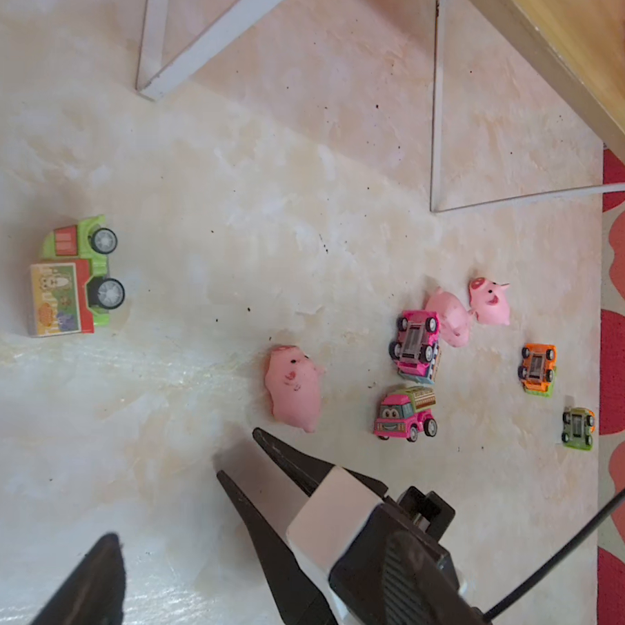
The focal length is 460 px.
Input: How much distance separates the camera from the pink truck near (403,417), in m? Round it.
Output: 0.34 metres.
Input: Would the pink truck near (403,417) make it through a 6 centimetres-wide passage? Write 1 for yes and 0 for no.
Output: 1
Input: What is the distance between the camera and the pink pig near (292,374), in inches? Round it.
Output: 11 inches.
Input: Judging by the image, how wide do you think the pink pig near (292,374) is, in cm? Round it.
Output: 4 centimetres.
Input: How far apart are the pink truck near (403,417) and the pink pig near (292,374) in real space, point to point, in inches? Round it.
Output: 4 inches.
